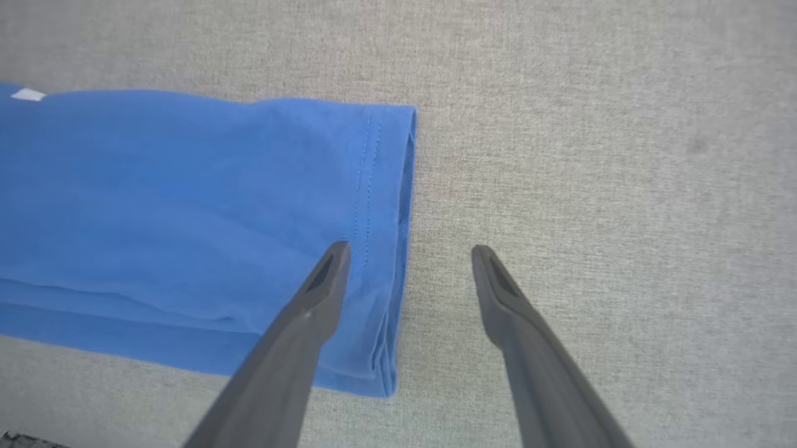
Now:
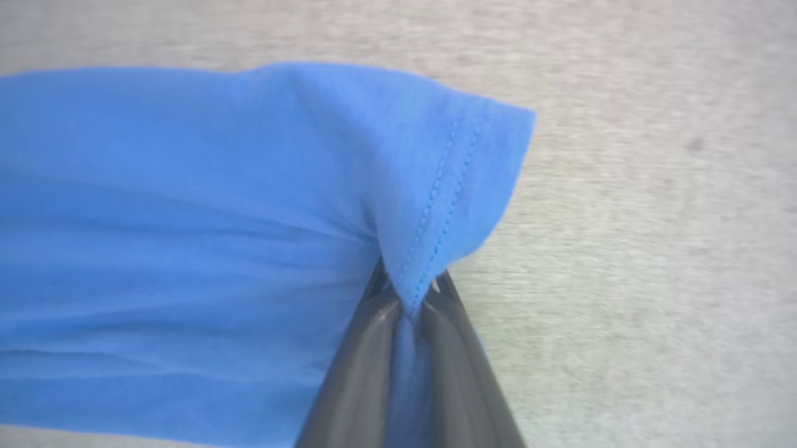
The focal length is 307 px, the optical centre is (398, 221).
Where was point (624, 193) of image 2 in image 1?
[675, 202]
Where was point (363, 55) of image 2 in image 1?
[491, 95]
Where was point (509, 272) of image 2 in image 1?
[588, 254]
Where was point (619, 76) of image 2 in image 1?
[669, 119]
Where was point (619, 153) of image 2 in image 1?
[670, 172]
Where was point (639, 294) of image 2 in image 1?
[690, 281]
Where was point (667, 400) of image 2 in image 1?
[716, 378]
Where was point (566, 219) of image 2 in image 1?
[632, 217]
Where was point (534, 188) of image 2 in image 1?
[608, 192]
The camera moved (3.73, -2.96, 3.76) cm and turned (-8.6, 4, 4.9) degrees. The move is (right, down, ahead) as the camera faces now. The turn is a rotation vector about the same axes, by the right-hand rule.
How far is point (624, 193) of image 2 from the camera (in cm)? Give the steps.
Match in image 1: (675, 202)
Lens distortion: too large to triangulate
Depth ≈ 9.8 cm
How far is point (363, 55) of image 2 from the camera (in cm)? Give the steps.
Match in image 1: (491, 95)
Lens distortion: small
With the camera's turn undone = (491, 95) rotated by (8.6, -4, -4.9) degrees = (461, 33)
Parallax in x = 461 - 363 = 98 px
Pixels from centre = 461 - 398 = 63 px
Depth = (focal length × move right - pixels from centre × move ahead) / parallax = (307 × 3.73 - 63 × 3.76) / 98 = (1145.11 - 236.88) / 98 = 908.23 / 98 = 9.3 cm
